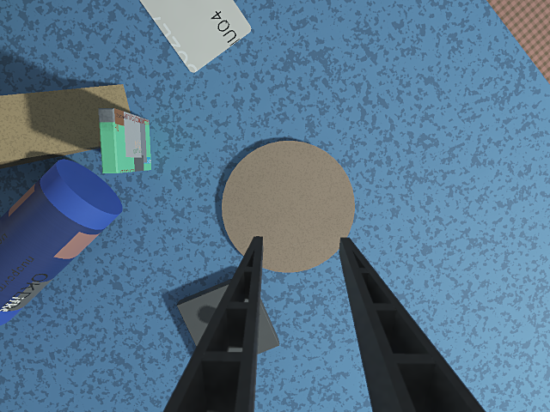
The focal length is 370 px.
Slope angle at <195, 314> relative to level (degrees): 0 deg
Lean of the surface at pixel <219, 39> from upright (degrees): 90 deg
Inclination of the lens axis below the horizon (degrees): 82 deg
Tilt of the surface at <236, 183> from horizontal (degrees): 0 deg
